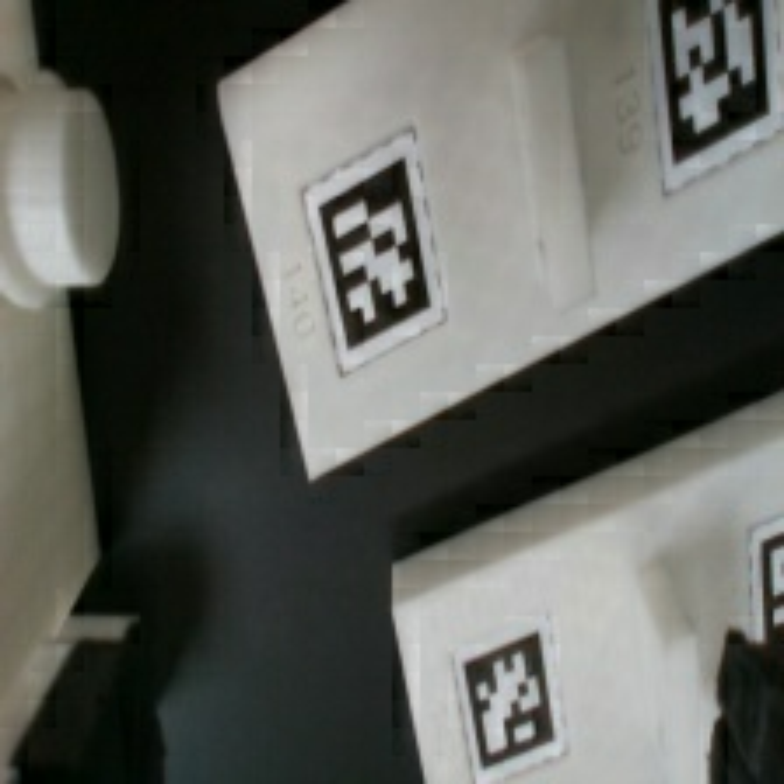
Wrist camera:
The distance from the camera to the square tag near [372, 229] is 12.2 cm.
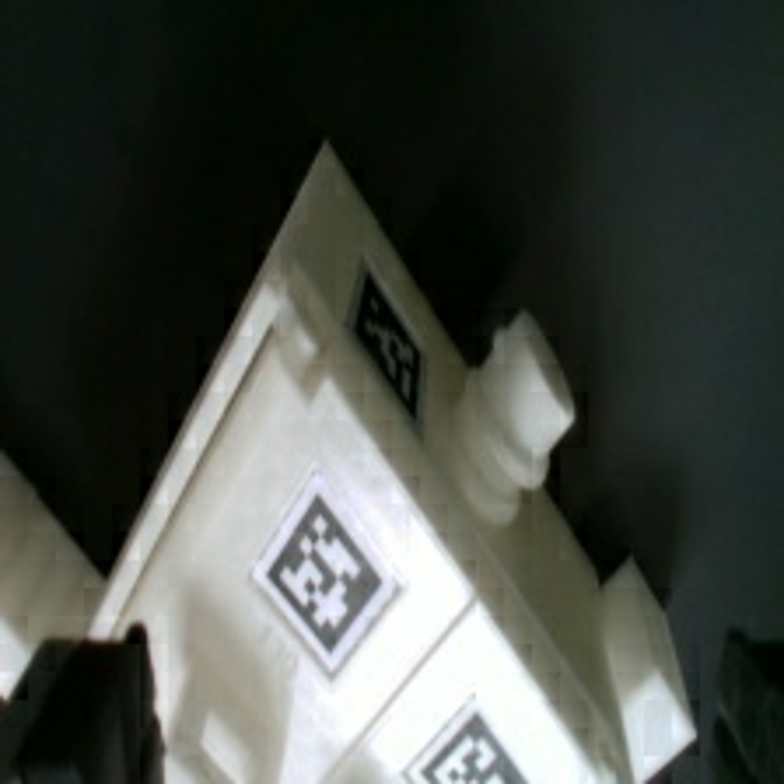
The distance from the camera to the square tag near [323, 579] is 13.1 cm.
